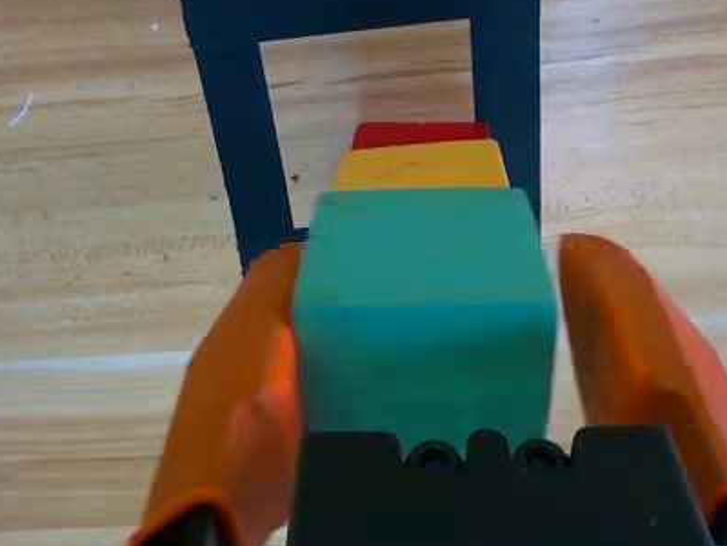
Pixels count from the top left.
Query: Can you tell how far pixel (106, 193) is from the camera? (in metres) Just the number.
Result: 0.240
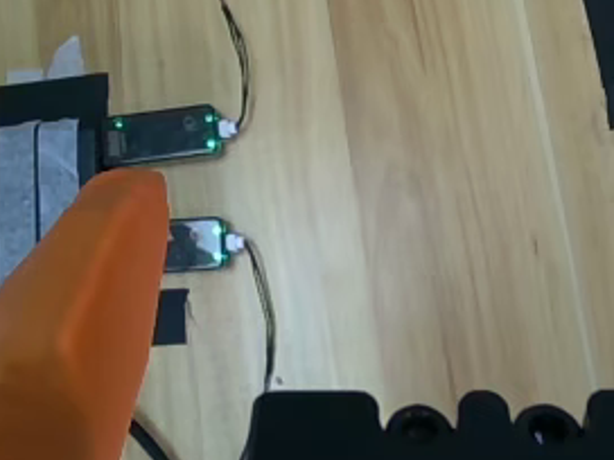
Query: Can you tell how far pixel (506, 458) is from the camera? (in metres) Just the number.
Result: 0.077
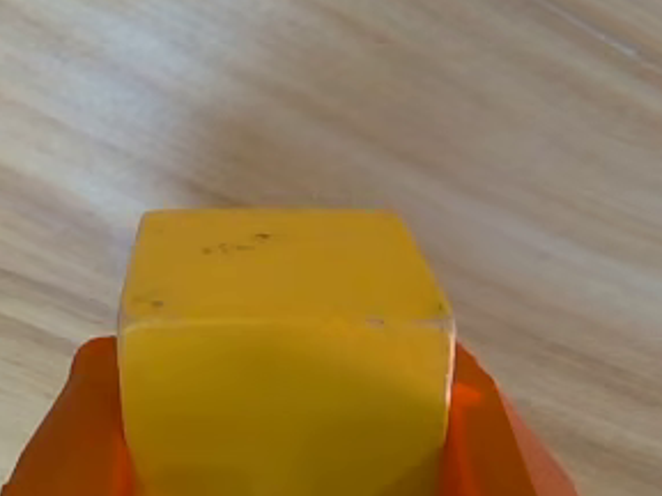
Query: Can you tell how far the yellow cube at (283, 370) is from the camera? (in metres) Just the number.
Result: 0.113
